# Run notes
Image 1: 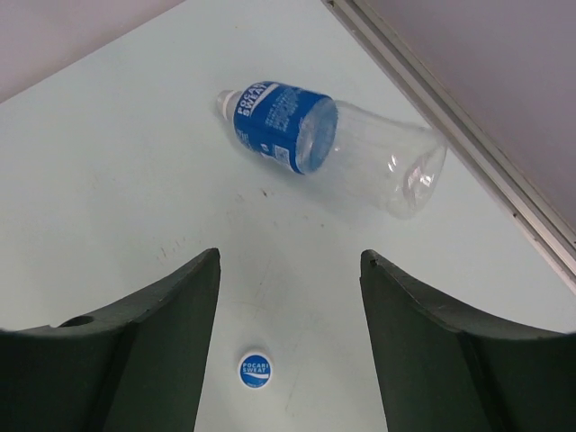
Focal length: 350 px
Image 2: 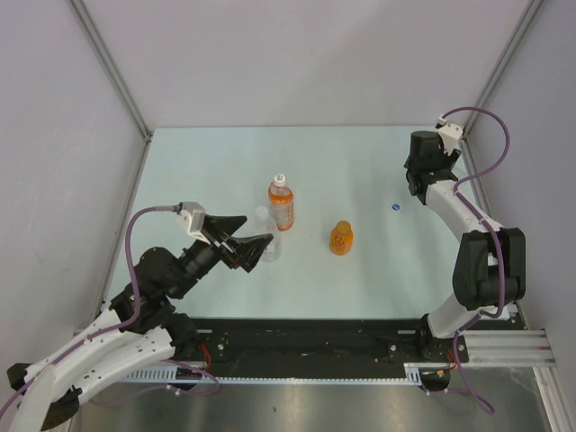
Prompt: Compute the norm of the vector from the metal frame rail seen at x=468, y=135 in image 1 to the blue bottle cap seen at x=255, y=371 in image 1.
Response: 30.8 cm

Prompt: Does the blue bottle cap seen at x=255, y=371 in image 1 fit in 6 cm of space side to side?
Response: yes

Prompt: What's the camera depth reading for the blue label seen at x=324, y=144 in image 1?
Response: 28.4 cm

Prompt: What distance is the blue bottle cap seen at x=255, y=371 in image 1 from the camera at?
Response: 27.5 cm

